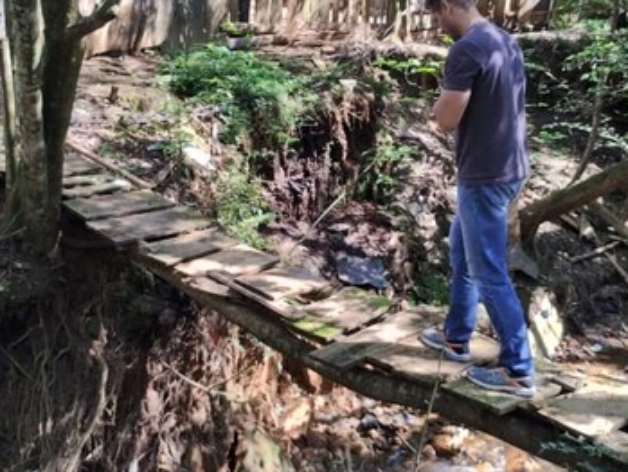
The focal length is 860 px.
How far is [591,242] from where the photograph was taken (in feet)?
29.8

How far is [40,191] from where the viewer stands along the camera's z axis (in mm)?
4866

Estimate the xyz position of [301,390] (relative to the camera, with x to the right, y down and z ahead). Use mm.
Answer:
(-97, 1182, 6661)

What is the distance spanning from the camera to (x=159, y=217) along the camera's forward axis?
5.24m

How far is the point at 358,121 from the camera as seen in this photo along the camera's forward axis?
8340 mm

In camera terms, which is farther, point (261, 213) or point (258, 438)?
point (261, 213)

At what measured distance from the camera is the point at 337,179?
26.7 ft

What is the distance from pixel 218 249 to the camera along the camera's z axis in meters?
5.02

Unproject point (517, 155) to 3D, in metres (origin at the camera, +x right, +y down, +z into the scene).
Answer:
(0.93, -0.37, 3.89)

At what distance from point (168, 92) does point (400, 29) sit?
15.0ft

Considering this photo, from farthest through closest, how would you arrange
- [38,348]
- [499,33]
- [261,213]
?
[261,213] → [38,348] → [499,33]

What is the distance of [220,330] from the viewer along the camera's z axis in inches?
225

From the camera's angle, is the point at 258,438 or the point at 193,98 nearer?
the point at 258,438

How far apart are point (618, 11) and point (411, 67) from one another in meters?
2.22

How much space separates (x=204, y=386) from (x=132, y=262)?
97 centimetres

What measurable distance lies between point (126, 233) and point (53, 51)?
1.08 m

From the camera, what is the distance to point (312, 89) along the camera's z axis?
315 inches

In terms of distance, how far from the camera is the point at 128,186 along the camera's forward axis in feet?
18.6

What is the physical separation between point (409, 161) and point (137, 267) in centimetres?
386

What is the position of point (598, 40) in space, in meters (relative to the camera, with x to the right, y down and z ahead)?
(2.61, -1.79, 7.77)

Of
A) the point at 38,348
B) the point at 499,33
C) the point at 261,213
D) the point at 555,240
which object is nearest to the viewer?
the point at 499,33

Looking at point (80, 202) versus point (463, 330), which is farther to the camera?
point (80, 202)

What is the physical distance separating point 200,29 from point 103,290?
4951 mm
